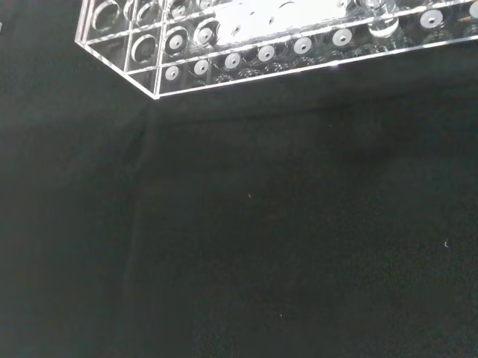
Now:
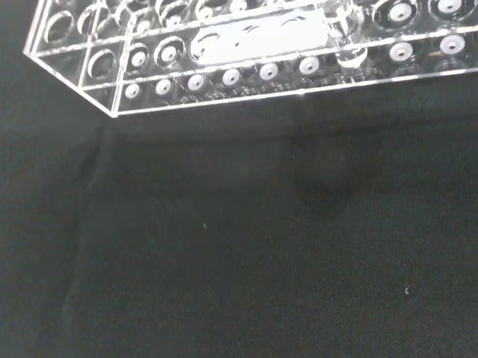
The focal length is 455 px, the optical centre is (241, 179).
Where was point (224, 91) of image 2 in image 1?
[257, 68]
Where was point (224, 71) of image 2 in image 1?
[259, 48]
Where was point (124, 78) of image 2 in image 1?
[163, 61]
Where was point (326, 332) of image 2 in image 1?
[371, 286]
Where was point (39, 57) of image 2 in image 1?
[89, 45]
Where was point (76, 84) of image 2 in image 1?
[122, 69]
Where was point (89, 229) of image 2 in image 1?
[141, 204]
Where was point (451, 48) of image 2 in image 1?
out of view
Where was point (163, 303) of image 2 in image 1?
[215, 267]
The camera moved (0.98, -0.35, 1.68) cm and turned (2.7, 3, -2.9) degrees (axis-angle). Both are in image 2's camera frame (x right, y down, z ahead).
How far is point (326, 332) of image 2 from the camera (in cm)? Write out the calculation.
Same point in image 1: (371, 286)
Lens distortion: small
Corrected for the turn = (371, 286) rotated by (-2.7, -3, 2.9) degrees = (341, 313)
Disparity in y = 313 - 332 = -19 px
Pixels from centre = 313 - 179 = 134 px
Depth = (focal length * move down - pixels from centre * move ahead) / disparity = (455 * (-0.35) - 134 * 1.68) / (-19) = (-159.25 - 225.12) / (-19) = -384.37 / (-19) = 20.2 cm
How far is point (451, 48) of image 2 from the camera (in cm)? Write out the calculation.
Same point in image 1: out of view, so can't triangulate
Depth by eye ≈ 22.8 cm
